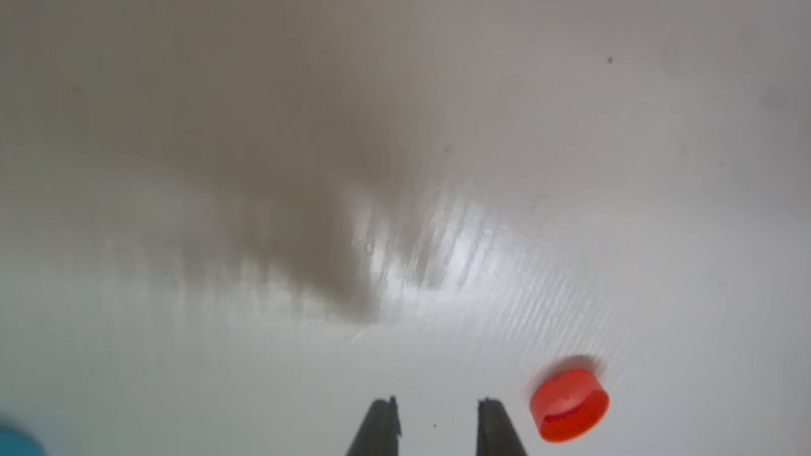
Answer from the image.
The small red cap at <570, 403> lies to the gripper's right.
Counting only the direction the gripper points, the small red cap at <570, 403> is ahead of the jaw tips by 33 mm.
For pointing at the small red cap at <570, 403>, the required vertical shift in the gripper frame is down.
